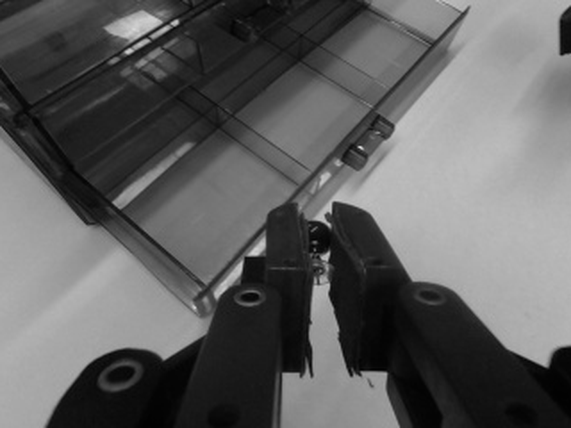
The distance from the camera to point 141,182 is 189 millimeters.
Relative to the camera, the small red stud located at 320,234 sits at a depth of 90 millimeters.
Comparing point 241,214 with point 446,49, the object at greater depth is point 446,49.
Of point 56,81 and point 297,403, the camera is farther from point 297,403.
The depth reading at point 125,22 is 134 millimeters.
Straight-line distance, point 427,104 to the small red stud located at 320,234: 174 millimeters.
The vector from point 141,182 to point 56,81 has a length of 70 millimeters.
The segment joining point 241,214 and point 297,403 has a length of 86 millimeters.
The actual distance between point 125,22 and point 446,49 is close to 205 millimeters.
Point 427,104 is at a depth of 231 millimeters.
